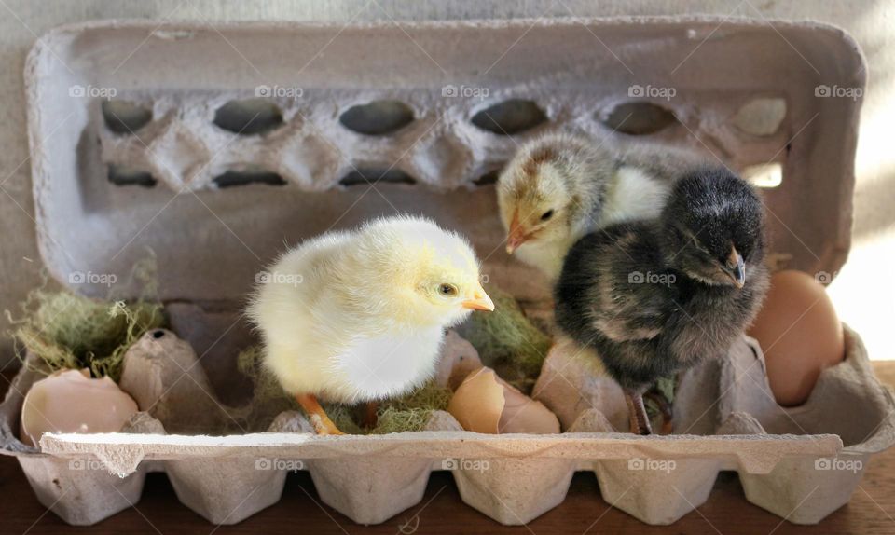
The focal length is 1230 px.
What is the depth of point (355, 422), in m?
0.454
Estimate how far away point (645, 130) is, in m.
0.477
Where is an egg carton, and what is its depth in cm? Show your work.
Location: (444, 180)
Edges: (39, 219), (842, 258)
Span in pixels = sqrt((842 - 39)^2 + (258 - 219)^2) = 804 px
Physical span ≈ 29.8 cm
Depth = focal length * physical span / span in pixels = 1230 * 29.8 / 804 = 45.6 cm
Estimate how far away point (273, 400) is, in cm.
45.8
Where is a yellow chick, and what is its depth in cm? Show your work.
Location: (364, 311)
Edges: (266, 365), (473, 252)
Span in pixels = sqrt((473 - 266)^2 + (365 - 252)^2) = 236 px
Physical span ≈ 8.0 cm
Depth = focal length * physical span / span in pixels = 1230 * 8.0 / 236 = 41.7 cm
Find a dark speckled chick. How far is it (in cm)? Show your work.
Location: (667, 283)
Edges: (599, 356), (756, 194)
Span in pixels = sqrt((756 - 599)^2 + (356 - 194)^2) = 226 px
Physical span ≈ 7.5 cm
Depth = focal length * physical span / span in pixels = 1230 * 7.5 / 226 = 40.8 cm
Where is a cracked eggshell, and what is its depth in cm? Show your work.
Location: (74, 405)
Edges: (21, 412), (135, 402)
Span in pixels = sqrt((135 - 21)^2 + (412 - 402)^2) = 114 px
Physical span ≈ 4.0 cm
Depth = focal length * physical span / span in pixels = 1230 * 4.0 / 114 = 43.2 cm
